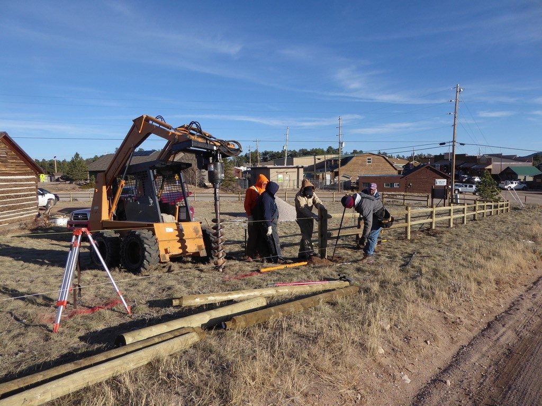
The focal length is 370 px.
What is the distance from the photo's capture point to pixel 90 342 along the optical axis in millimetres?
4199

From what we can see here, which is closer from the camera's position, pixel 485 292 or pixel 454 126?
pixel 485 292

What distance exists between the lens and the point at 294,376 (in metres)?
3.43

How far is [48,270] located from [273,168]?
4337cm

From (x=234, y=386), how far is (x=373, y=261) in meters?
5.94

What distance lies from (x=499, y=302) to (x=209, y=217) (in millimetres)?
14890

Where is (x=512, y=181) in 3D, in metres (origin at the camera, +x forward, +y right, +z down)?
(60.19, 38.78, -3.45)

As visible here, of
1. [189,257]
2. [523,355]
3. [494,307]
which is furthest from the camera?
[189,257]

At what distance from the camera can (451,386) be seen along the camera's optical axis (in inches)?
152

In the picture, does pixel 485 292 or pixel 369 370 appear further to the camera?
pixel 485 292

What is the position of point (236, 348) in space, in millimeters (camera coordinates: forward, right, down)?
(3910, -362, 1518)

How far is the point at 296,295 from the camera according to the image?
230 inches

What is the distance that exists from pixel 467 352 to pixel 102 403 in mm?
4078

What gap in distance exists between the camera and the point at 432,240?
38.1 ft

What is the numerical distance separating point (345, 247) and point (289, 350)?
677 cm

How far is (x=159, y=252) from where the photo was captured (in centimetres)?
743

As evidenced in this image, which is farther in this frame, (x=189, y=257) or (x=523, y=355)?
(x=189, y=257)

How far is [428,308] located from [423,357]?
4.20 feet

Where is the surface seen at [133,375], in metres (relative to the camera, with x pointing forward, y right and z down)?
(3.34, -1.23, 1.54)

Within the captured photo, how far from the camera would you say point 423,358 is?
4328 millimetres

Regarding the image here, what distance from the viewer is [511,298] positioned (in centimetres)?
659

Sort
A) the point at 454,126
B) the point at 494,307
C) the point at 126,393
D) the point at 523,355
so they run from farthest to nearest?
the point at 454,126 → the point at 494,307 → the point at 523,355 → the point at 126,393

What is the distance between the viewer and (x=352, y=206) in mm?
7801
